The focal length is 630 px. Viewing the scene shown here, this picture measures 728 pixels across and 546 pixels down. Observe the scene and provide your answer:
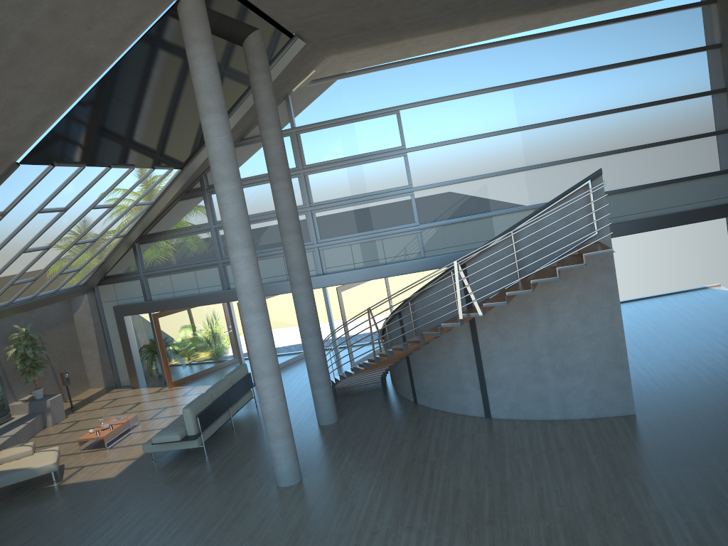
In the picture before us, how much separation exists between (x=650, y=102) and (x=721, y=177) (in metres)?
2.35

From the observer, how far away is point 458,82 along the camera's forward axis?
1415 centimetres

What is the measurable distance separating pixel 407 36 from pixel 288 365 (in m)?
8.48

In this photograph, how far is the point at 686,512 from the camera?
21.6ft

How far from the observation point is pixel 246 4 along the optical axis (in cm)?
963

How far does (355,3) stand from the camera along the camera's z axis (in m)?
10.8

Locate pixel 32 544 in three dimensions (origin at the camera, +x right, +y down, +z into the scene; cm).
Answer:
(-458, 374, 870)

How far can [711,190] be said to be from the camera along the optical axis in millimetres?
14235

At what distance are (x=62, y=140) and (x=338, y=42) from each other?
6121mm

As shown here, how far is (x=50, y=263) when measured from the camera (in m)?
13.5

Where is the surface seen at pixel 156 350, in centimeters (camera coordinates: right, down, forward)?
(-590, 221, 1789)

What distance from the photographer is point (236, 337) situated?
51.9 feet

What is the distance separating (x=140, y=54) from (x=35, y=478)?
304 inches

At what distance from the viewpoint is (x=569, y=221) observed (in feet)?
29.7

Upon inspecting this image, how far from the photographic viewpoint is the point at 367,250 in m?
14.8

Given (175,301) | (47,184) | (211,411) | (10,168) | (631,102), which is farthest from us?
(175,301)

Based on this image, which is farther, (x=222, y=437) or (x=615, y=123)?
(x=615, y=123)

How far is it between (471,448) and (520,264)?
2.80 meters

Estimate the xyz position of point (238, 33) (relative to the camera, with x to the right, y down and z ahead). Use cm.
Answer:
(-204, -388, 1023)

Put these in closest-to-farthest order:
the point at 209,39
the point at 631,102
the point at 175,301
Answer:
the point at 209,39 → the point at 631,102 → the point at 175,301

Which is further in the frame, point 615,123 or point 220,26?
point 615,123

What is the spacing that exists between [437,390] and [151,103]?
266 inches
